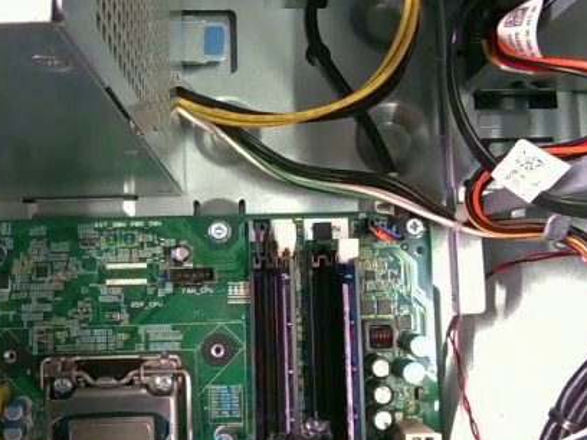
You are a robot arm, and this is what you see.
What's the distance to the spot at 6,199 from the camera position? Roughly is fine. 21 centimeters
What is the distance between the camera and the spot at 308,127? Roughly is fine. 23 centimeters
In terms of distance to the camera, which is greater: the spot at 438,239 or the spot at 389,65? the spot at 438,239
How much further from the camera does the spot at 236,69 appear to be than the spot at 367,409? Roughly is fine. 3 centimeters
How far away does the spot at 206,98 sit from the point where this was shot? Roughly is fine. 20 centimeters
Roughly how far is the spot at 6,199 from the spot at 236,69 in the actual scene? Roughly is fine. 10 centimeters
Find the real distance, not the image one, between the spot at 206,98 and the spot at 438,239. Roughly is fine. 10 centimeters
